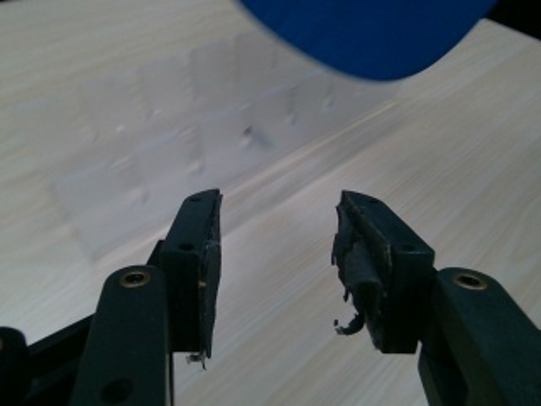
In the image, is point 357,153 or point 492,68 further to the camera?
point 492,68

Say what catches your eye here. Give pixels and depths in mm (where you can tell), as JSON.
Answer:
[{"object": "pouch", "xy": [366, 34]}, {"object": "rack", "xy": [215, 137], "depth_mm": 211}]

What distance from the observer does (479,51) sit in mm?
429

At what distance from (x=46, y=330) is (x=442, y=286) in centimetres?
19.1

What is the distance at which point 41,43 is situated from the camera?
348 mm

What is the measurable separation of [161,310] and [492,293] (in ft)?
0.19

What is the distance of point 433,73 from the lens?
38.7 centimetres

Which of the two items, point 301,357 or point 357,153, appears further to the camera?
point 357,153

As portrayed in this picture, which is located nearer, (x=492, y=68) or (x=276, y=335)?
(x=276, y=335)

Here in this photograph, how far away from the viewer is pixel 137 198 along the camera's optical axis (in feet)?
0.65

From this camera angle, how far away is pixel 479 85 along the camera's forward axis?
38.1 centimetres

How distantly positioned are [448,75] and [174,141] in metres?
0.32

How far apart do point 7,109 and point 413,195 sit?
1.065 feet

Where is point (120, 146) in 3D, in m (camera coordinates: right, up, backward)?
(-0.106, 0.040, -0.252)

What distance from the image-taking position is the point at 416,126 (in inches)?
12.83

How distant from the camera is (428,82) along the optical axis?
37.4cm

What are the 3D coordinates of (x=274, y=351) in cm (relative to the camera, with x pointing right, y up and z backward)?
(0.2, -7.6, -18.9)

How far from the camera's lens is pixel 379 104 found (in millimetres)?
336
